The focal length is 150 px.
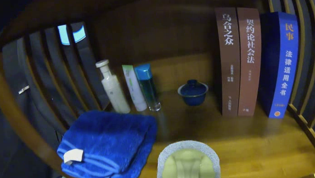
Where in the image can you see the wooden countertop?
(258,144)

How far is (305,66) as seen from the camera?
7.87 inches

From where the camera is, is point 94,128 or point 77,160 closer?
point 77,160

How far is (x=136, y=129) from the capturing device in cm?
25.1

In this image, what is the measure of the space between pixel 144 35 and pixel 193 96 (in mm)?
246

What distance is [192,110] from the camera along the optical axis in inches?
13.90

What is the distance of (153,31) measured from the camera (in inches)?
15.65

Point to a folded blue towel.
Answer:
(107, 147)

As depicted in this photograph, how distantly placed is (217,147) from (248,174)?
3.23 inches

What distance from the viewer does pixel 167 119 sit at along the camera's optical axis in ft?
1.126

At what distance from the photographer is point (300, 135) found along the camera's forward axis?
0.179 m

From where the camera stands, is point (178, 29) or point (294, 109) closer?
point (294, 109)

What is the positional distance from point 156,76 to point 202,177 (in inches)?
15.07

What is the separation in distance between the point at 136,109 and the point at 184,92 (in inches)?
6.28

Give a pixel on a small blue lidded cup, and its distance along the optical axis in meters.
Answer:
(193, 92), 0.338 meters

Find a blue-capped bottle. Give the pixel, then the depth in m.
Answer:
(147, 87), 0.361 m

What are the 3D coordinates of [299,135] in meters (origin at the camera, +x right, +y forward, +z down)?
(0.278, 0.180, 0.085)

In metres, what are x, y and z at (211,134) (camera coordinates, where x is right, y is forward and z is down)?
(0.104, 0.261, 0.099)

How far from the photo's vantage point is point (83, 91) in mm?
382

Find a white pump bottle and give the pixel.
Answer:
(113, 87)

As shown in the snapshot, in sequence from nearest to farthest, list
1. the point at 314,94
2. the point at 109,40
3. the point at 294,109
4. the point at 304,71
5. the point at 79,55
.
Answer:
the point at 314,94 → the point at 304,71 → the point at 294,109 → the point at 79,55 → the point at 109,40

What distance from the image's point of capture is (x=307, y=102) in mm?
188
